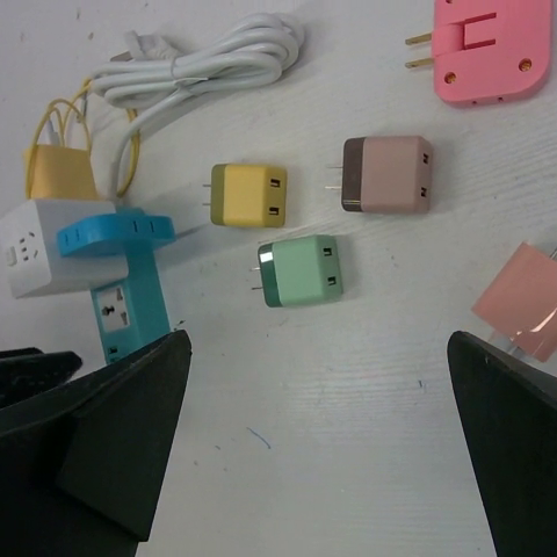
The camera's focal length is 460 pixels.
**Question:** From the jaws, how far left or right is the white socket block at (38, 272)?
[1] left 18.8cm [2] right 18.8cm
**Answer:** [1] left 18.8cm

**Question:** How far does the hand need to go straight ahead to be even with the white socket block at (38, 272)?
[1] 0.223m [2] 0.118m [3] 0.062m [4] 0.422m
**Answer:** [2] 0.118m

